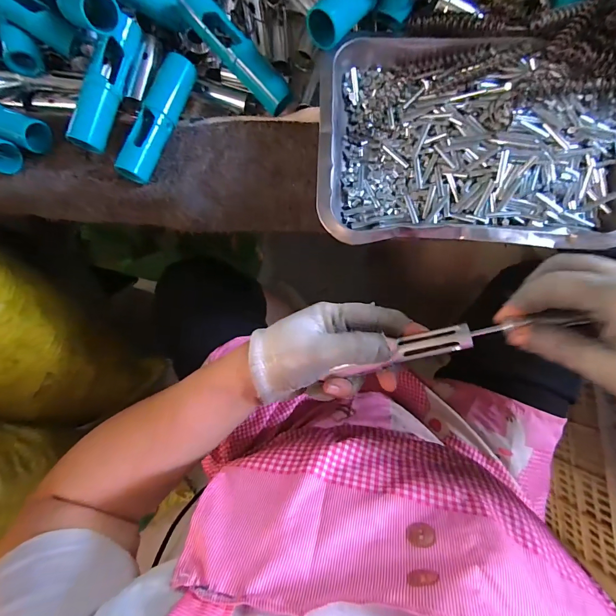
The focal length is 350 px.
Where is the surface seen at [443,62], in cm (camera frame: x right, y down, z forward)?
(11.6, -20.9, 29.5)

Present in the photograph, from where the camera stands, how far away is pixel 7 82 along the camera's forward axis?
1.109 feet

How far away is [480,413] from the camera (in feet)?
1.41

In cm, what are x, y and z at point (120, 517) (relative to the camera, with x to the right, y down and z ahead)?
(-15.8, 17.6, 29.2)

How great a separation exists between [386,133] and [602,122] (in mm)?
166

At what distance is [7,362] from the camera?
1.834 ft

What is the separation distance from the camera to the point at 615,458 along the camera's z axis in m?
0.58

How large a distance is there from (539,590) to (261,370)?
0.667ft

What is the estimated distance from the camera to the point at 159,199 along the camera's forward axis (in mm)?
339

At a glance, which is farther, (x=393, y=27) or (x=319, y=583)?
(x=393, y=27)

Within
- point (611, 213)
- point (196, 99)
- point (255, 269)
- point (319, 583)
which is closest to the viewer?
point (319, 583)

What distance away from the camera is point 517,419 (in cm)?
41.1

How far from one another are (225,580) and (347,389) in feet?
0.45

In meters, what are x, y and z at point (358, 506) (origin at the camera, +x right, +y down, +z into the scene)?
(0.033, 0.131, 0.228)

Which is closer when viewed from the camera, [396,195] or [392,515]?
[392,515]

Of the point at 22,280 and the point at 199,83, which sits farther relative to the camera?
the point at 22,280

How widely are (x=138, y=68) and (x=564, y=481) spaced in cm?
96.0

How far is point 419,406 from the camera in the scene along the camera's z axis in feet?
1.54

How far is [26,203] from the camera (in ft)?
1.29

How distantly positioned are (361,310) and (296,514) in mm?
144

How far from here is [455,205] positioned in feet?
0.95

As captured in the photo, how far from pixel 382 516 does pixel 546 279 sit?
0.599 feet

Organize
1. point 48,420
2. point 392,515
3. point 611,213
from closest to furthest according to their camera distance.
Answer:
point 392,515 → point 611,213 → point 48,420
